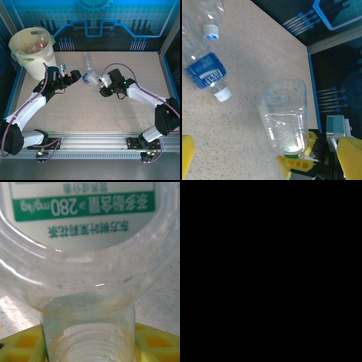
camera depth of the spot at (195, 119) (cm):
26.8
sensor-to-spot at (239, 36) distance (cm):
41.3
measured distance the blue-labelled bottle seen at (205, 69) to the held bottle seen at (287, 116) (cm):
17.2
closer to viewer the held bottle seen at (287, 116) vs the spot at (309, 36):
held bottle seen at (287, 116)
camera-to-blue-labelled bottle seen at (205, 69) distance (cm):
25.1
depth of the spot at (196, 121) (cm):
26.8
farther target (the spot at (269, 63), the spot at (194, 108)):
spot at (269, 63)
